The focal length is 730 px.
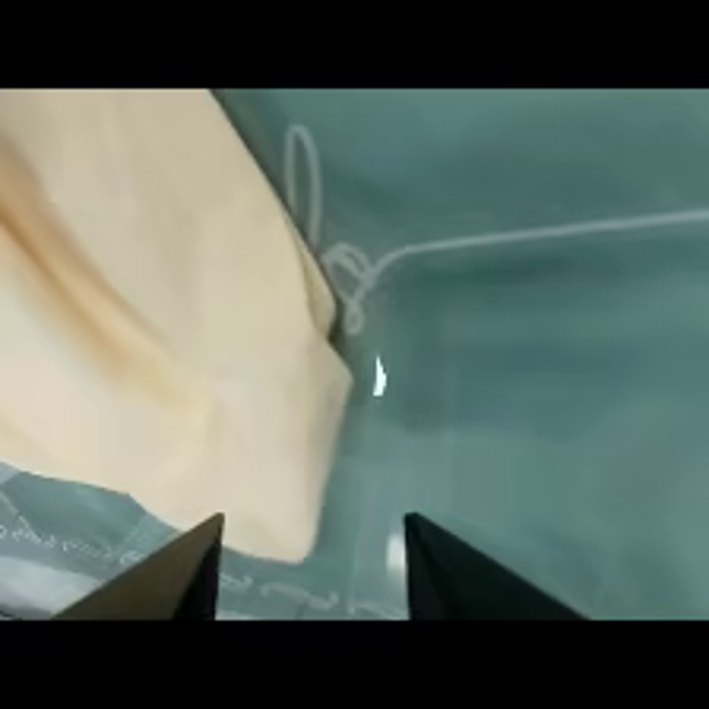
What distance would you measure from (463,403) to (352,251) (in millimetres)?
46

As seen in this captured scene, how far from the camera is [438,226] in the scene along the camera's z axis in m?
0.151

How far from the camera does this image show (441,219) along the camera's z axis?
0.150 metres

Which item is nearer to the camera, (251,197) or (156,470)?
(251,197)

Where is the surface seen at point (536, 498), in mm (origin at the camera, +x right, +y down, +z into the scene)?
(59, 27, 186)

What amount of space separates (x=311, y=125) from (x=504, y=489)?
0.103 m

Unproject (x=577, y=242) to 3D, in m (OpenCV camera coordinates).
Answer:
(0.052, -0.029, 0.139)

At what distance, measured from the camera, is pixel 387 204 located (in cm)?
15.3

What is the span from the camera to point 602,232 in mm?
136

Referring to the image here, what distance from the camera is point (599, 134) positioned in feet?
0.411

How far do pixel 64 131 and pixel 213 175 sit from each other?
0.042 m

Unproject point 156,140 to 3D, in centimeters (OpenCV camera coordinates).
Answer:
(-3.5, -5.9, 16.9)

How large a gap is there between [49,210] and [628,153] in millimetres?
146

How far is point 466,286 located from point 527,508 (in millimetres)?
67

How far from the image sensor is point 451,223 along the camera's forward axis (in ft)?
0.489

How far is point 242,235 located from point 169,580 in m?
0.082

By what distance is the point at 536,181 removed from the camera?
0.445 ft

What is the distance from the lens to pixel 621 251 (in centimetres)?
13.6

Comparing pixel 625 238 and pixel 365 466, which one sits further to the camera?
pixel 365 466

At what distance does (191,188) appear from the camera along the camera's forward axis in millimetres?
174
